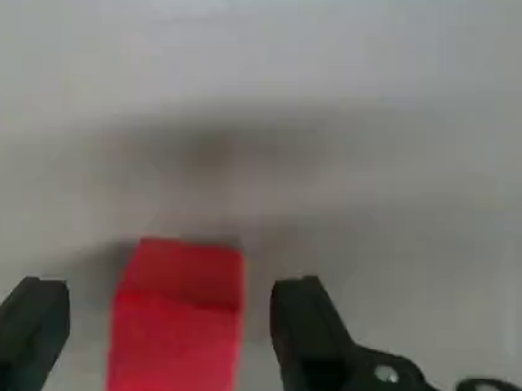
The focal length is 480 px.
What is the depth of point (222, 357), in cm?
16.7
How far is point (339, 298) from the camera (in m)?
0.219
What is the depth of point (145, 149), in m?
0.213
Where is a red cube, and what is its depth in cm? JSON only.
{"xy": [175, 326], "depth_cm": 16.6}
